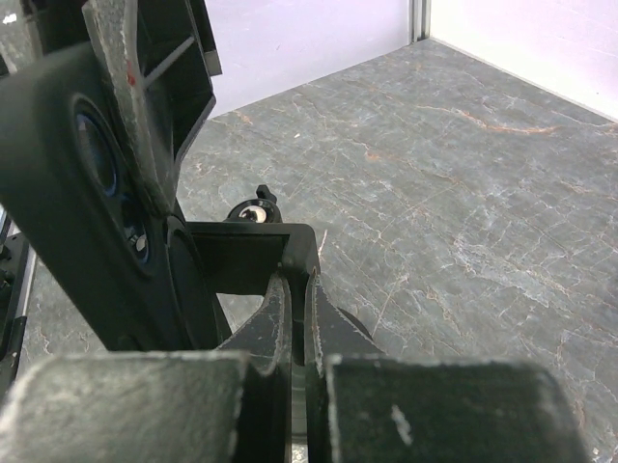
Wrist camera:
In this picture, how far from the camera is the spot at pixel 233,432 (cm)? 3.5
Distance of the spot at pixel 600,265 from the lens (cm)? 32.1
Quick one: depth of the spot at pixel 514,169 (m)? 0.420
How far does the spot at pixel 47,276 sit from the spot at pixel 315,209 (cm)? 32.7
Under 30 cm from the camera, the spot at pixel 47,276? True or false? false
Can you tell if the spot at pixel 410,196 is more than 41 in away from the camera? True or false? false
